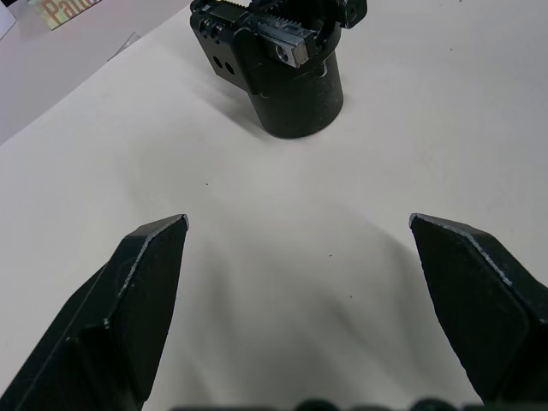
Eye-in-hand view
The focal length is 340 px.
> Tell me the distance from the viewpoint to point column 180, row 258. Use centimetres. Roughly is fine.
Roughly 9 centimetres
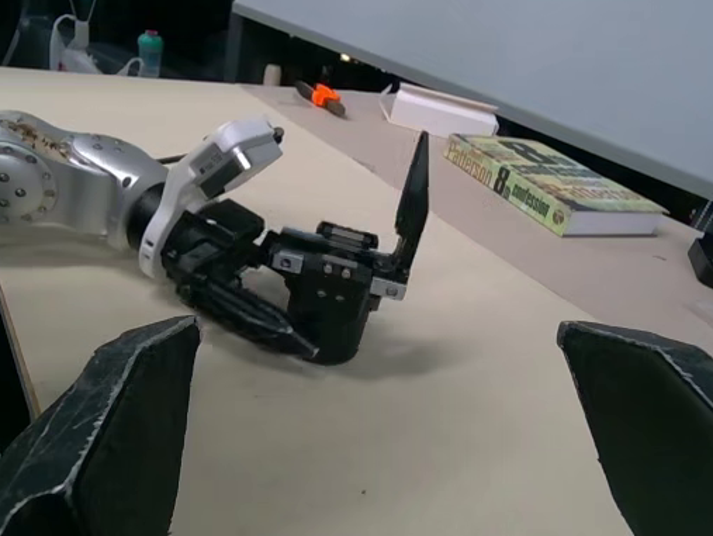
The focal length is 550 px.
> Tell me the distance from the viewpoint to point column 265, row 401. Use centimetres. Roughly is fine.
Roughly 27 centimetres
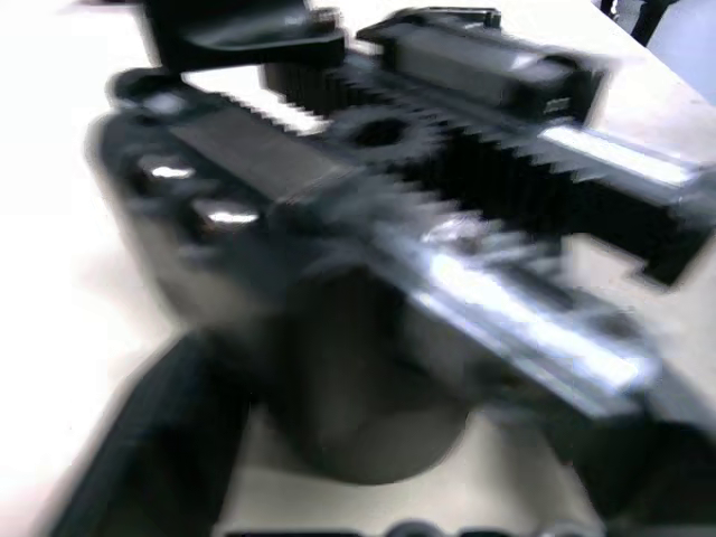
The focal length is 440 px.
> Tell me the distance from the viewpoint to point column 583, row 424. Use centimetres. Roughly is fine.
Roughly 6 centimetres
